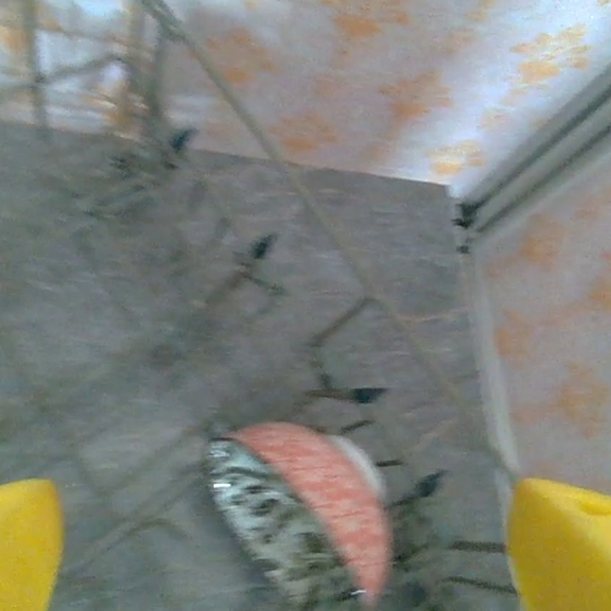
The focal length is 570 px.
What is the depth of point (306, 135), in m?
0.466
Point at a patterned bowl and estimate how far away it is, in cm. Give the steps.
Location: (298, 493)
Opposite edges: (251, 426), (376, 599)
Apparent size = sqrt((376 - 251)**2 + (599 - 426)**2) = 213 px
True size ~ 9.8 cm
Depth = focal length * true size / apparent size = 570 * 9.8 / 213 = 26.2 cm
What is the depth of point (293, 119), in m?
0.448
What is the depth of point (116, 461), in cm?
36.2
